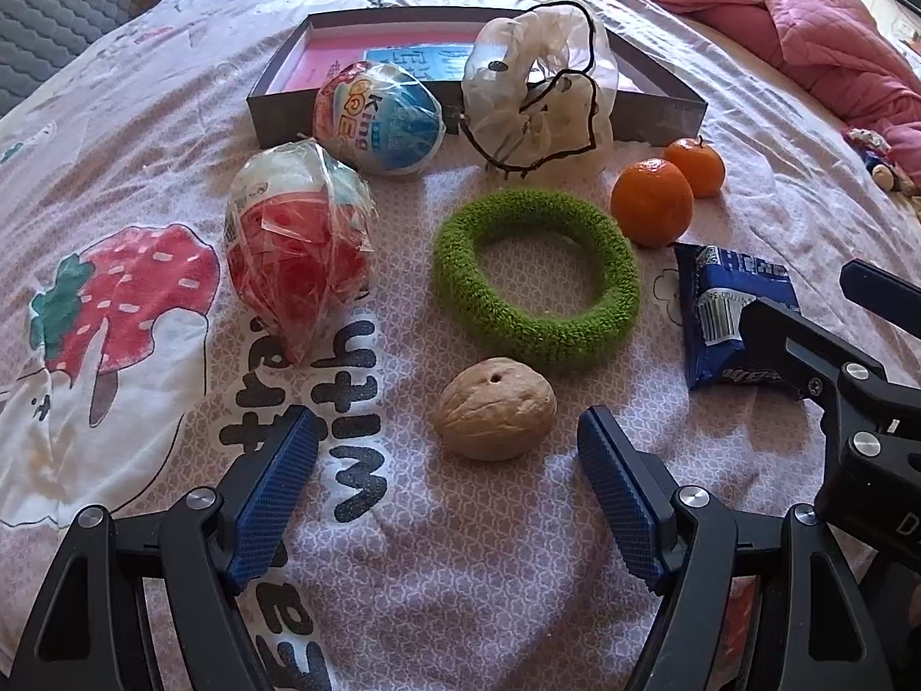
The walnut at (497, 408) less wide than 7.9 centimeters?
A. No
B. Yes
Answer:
B. Yes
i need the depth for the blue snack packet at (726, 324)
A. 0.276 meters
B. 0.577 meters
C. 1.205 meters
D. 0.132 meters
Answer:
D. 0.132 meters
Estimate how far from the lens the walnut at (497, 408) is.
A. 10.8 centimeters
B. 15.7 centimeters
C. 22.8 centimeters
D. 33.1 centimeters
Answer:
A. 10.8 centimeters
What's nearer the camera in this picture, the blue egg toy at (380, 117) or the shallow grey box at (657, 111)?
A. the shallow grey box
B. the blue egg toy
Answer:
B. the blue egg toy
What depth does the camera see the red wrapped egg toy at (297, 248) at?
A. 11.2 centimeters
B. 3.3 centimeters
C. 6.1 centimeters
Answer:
A. 11.2 centimeters
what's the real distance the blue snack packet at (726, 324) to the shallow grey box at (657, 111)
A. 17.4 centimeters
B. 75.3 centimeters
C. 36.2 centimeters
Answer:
A. 17.4 centimeters
